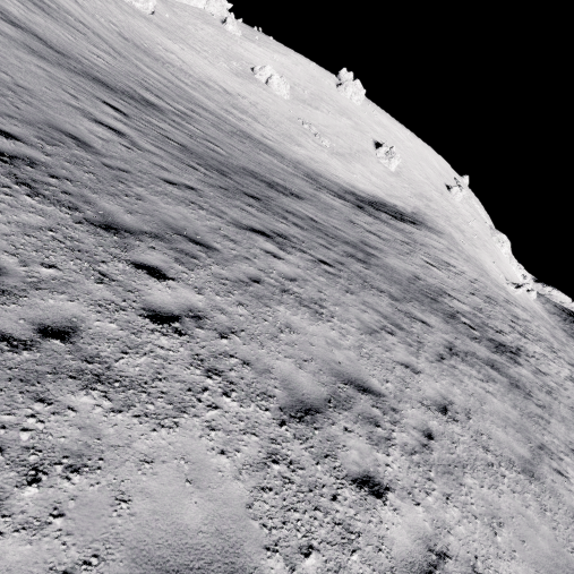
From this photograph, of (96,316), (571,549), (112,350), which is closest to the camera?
(112,350)

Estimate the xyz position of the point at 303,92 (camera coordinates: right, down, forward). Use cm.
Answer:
(283, -3571, 6912)

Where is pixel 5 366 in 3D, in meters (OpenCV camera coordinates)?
(-2.38, 0.67, 2.85)

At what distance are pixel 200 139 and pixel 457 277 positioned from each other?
1862 cm

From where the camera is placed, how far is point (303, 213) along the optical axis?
16.0 meters

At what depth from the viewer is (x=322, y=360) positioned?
608 centimetres

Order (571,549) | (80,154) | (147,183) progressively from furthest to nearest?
(147,183), (80,154), (571,549)

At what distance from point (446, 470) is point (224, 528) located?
13.6ft

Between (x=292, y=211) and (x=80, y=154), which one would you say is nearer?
(x=80, y=154)

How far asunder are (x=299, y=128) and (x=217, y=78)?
523 inches

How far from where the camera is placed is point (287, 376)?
202 inches

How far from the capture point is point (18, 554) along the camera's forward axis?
1.99 metres

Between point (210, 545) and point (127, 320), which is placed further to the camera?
point (127, 320)

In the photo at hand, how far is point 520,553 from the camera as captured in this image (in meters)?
5.11

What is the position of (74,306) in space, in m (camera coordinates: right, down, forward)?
(-2.38, 0.22, 3.86)

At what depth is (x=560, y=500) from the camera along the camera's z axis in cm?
723

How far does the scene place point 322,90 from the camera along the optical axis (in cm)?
7589

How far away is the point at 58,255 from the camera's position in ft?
14.4

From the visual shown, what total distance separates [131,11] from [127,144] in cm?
4941

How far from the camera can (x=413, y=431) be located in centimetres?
601

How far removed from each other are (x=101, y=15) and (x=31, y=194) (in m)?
41.9

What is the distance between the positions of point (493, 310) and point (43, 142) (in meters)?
23.0

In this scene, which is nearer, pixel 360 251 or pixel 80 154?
pixel 80 154
